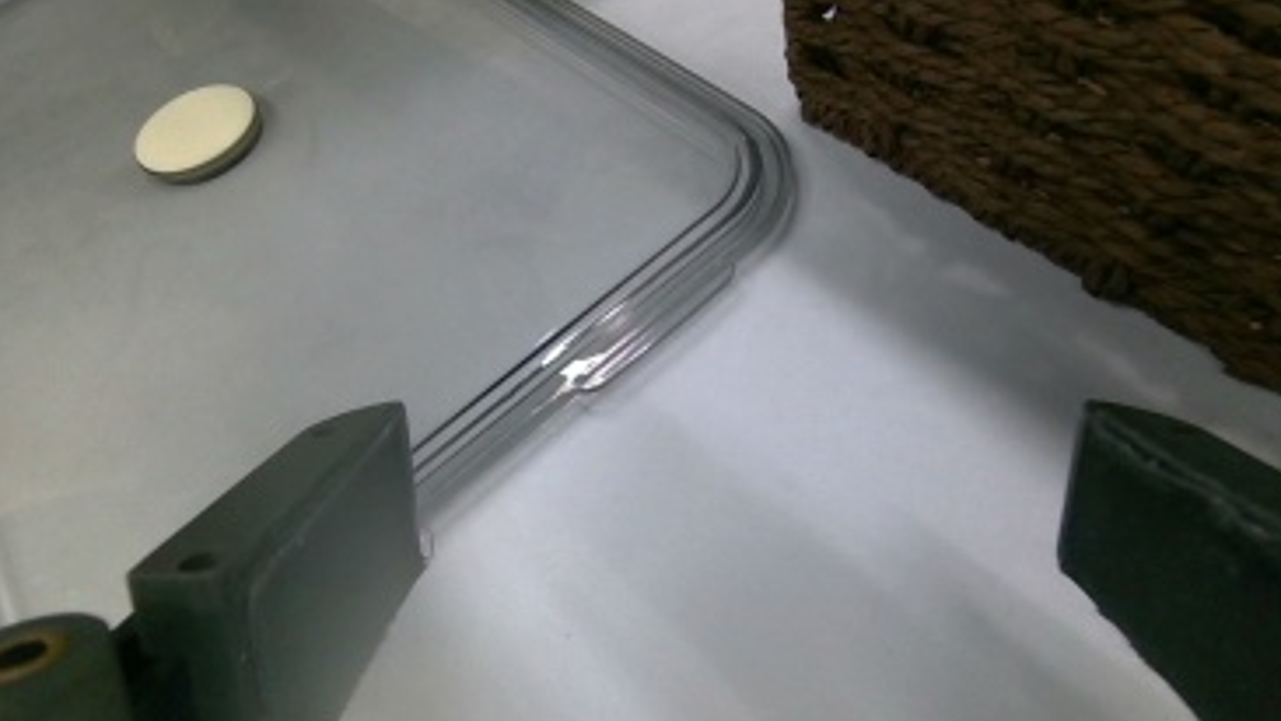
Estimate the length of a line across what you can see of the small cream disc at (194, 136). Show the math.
Real span ≈ 3.5 cm
Endpoints: (142, 163), (258, 105)
Span in the image = √((258 - 142)² + (163 - 105)²) = 130 px
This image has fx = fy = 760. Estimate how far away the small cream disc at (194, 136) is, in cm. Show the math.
Distance from the camera = focal length × real span / span in the image = 760 × 3.5 / 130 = 20.5 cm
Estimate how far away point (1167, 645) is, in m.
0.075
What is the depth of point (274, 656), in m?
0.061
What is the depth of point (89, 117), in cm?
23.5
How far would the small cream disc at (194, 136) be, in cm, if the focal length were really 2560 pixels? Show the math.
Distance from the camera = focal length × real span / span in the image = 2560 × 3.5 / 130 = 68.9 cm
